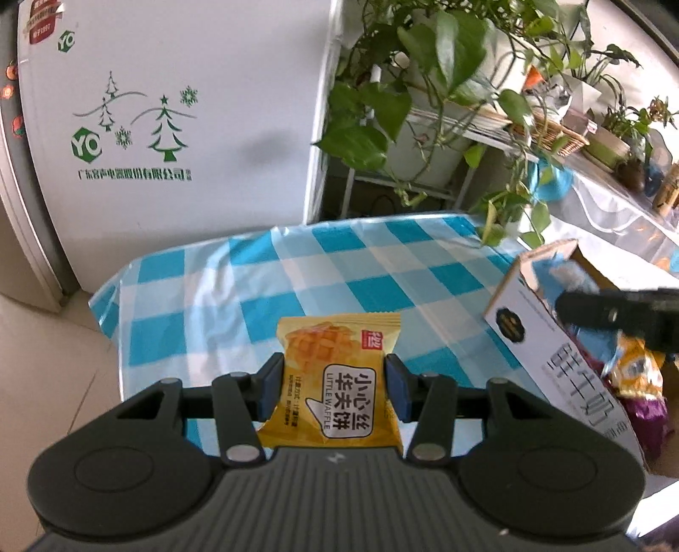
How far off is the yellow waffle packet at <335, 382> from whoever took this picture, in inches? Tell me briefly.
I'd estimate 5.3 in.
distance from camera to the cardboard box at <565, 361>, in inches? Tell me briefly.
It's 8.9 in away.
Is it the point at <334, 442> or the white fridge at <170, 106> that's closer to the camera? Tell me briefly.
It's the point at <334, 442>.
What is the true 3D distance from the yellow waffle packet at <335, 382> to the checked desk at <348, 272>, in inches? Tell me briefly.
The distance is about 8.9 in.
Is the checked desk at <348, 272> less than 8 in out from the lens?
nope
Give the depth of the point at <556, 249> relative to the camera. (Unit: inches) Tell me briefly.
It's roughly 12.3 in from the lens.
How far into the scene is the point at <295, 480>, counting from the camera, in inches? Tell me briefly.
About 2.0 in.
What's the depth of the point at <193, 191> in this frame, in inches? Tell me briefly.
I'd estimate 14.8 in.
